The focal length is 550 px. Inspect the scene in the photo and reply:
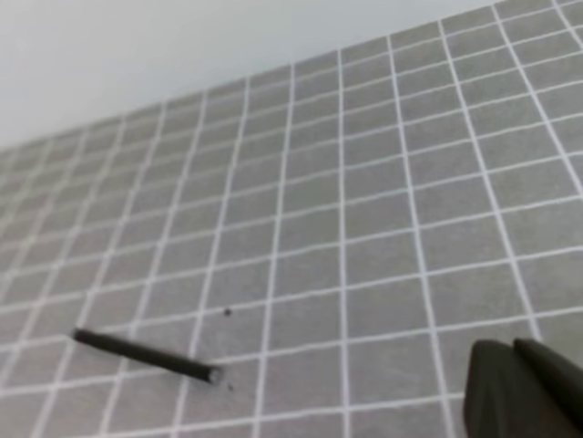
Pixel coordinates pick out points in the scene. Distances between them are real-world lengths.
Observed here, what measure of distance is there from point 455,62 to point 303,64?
0.154 meters

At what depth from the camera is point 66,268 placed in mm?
475

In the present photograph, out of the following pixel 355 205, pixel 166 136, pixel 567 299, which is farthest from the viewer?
pixel 166 136

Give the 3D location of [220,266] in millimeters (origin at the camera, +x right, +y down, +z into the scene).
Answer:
(-45, 24, 414)

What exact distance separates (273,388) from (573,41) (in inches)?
14.59

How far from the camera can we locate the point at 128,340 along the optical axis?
1.290 ft

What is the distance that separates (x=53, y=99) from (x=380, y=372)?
516 mm

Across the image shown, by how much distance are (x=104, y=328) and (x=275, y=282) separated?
0.134 m

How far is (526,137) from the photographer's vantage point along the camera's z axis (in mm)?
395

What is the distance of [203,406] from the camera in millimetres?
331

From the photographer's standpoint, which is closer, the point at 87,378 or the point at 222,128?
the point at 87,378

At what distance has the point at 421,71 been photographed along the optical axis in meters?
0.494

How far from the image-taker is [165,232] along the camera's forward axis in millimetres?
467

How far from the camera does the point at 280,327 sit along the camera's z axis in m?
0.354

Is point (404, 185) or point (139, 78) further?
point (139, 78)

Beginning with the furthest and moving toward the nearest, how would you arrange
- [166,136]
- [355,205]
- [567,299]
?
[166,136] → [355,205] → [567,299]

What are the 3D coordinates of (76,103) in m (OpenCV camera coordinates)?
(-0.233, -0.149, 0.636)

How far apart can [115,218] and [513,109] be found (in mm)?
346

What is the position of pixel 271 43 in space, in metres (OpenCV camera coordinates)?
(-0.010, -0.195, 0.568)

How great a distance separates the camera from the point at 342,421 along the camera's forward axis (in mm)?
294

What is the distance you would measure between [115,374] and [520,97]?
0.360 meters

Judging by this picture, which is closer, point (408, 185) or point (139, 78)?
point (408, 185)

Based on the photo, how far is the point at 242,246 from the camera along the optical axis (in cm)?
42.1
